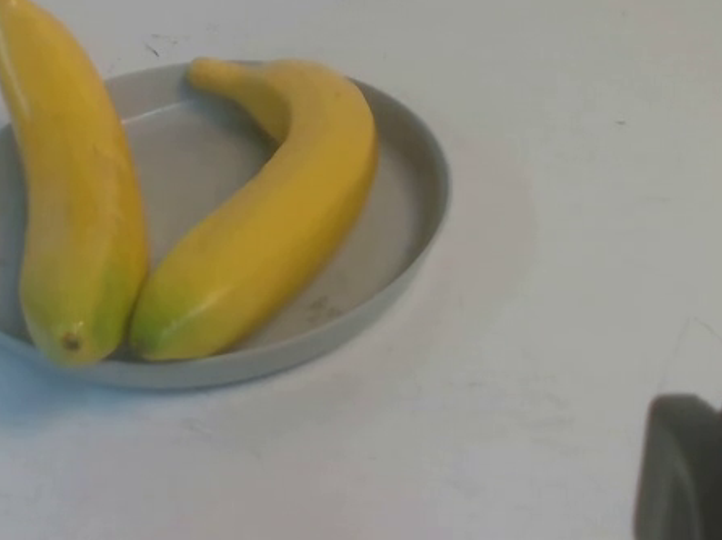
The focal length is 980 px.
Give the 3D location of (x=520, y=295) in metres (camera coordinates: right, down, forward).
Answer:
(0.057, 0.009, 0.351)

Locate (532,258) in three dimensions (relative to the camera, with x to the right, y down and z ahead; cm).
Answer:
(6.4, -0.4, 36.6)

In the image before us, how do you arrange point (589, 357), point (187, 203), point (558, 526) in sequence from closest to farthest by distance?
point (558, 526) → point (589, 357) → point (187, 203)

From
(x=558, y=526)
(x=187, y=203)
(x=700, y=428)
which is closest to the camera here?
(x=700, y=428)

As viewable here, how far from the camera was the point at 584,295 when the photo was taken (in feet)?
1.15

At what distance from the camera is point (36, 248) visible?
0.31 meters

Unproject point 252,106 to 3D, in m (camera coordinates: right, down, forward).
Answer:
(-0.046, -0.069, 0.417)

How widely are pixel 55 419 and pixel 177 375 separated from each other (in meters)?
0.04

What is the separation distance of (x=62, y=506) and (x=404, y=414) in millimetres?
108

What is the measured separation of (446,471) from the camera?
0.29 m

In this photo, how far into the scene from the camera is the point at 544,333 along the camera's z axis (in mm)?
336

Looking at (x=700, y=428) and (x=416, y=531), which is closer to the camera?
(x=700, y=428)

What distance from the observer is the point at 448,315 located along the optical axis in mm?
345

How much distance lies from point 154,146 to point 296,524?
0.21 meters

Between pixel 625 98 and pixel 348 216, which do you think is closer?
pixel 348 216

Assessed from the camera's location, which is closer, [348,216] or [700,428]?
[700,428]

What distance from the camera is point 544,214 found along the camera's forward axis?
38.5 cm

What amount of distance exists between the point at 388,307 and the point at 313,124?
0.07 meters

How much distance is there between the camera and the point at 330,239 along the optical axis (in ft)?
1.11

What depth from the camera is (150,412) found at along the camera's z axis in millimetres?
318

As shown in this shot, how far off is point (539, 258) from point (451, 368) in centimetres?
6.5

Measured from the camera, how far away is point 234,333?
0.31m

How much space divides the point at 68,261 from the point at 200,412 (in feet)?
0.21
